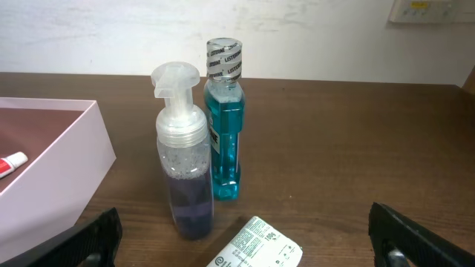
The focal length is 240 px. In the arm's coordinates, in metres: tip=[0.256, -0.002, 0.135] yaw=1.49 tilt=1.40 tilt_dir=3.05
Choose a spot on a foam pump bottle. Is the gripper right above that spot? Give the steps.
Foam pump bottle: pixel (183, 147)
Going straight down, the gripper lands: below the image
Error right in the image ≈ -0.039 m
Error up in the image ≈ 0.088 m
Image right, in the arm's axes = (cos(yaw), sin(yaw)) = (cos(1.49), sin(1.49)) = (0.081, 0.997)
Image up, in the arm's axes = (-sin(yaw), cos(yaw)) = (-0.997, 0.081)
Move = error right × image right + error up × image up = -0.039 × (0.081, 0.997) + 0.088 × (-0.997, 0.081) = (-0.091, -0.032) m
Goal = tip + move = (0.256, -0.002) + (-0.091, -0.032) = (0.165, -0.034) m
Length of the move = √((-0.091)² + (-0.032)²) = 0.096 m
Lined up (within 0.02 m)? 0.096 ≥ 0.02, so no
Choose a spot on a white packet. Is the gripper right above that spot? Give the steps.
White packet: pixel (260, 248)
Going straight down, the gripper lands: below the image
Error right in the image ≈ 0.026 m
Error up in the image ≈ 0.056 m
Image right, in the arm's axes = (cos(yaw), sin(yaw)) = (cos(1.49), sin(1.49)) = (0.081, 0.997)
Image up, in the arm's axes = (-sin(yaw), cos(yaw)) = (-0.997, 0.081)
Move = error right × image right + error up × image up = 0.026 × (0.081, 0.997) + 0.056 × (-0.997, 0.081) = (-0.054, 0.030) m
Goal = tip + move = (0.256, -0.002) + (-0.054, 0.030) = (0.202, 0.028) m
Length of the move = √((-0.054)² + 0.030²) = 0.062 m
Lined up (within 0.02 m)? 0.062 ≥ 0.02, so no
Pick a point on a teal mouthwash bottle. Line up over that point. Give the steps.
Teal mouthwash bottle: pixel (223, 90)
Going straight down, the gripper lands: below the image
Error right in the image ≈ -0.010 m
Error up in the image ≈ 0.141 m
Image right, in the arm's axes = (cos(yaw), sin(yaw)) = (cos(1.49), sin(1.49)) = (0.081, 0.997)
Image up, in the arm's axes = (-sin(yaw), cos(yaw)) = (-0.997, 0.081)
Move = error right × image right + error up × image up = -0.010 × (0.081, 0.997) + 0.141 × (-0.997, 0.081) = (-0.141, 0.001) m
Goal = tip + move = (0.256, -0.002) + (-0.141, 0.001) = (0.115, -0.001) m
Length of the move = √((-0.141)² + 0.001²) = 0.141 m
Lined up before the move (within 0.02 m)? 0.141 ≥ 0.02, so no
